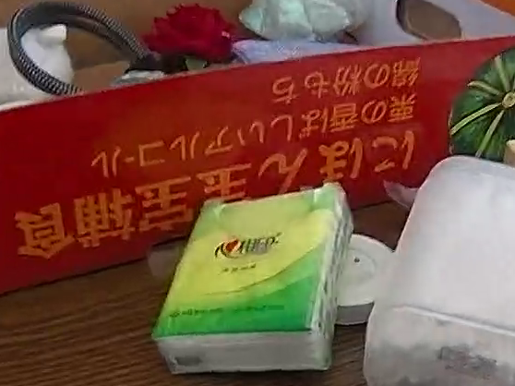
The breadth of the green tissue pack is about 5.1 centimetres.
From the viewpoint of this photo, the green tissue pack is 19.7 centimetres away.
